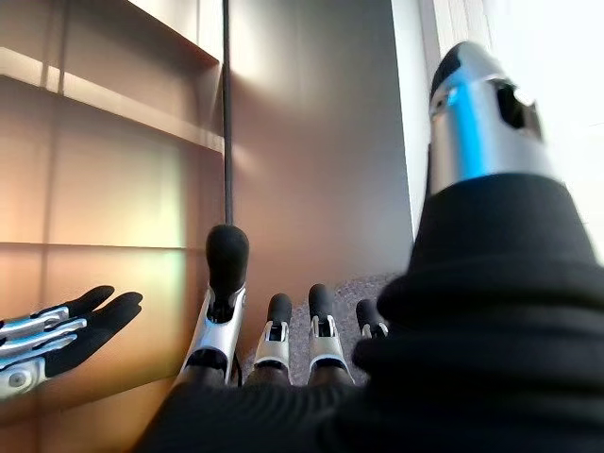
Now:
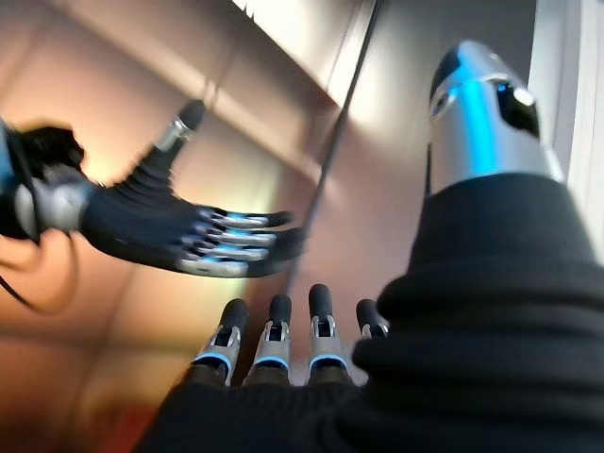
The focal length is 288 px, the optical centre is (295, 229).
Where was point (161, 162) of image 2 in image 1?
moved
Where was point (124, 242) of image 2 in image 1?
moved
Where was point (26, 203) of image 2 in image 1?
out of view
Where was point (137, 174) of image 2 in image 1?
moved
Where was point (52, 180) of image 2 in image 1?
out of view
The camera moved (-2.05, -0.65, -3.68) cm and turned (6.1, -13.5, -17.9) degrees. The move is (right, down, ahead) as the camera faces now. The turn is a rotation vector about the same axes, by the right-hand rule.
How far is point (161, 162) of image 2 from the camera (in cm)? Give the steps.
In image 1: it moved, so can't triangulate
Depth by eye ≈ 22.0 cm
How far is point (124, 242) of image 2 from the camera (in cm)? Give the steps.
In image 1: it moved, so can't triangulate
Depth by eye ≈ 21.8 cm
